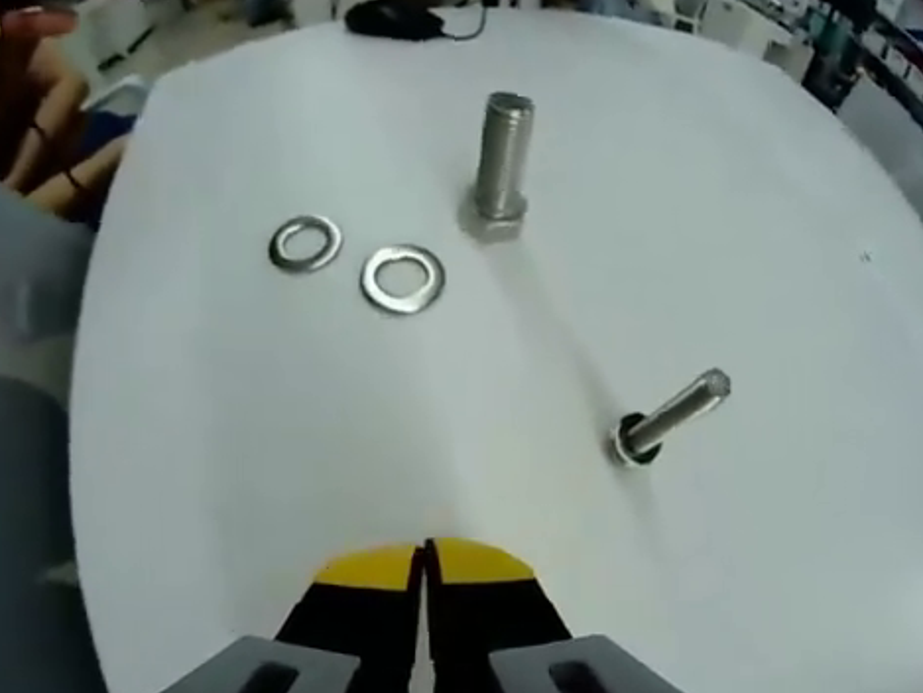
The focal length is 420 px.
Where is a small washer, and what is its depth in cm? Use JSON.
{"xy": [412, 304], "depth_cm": 17.1}
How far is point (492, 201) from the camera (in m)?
0.17
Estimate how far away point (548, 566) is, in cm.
12.3
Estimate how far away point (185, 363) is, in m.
0.16
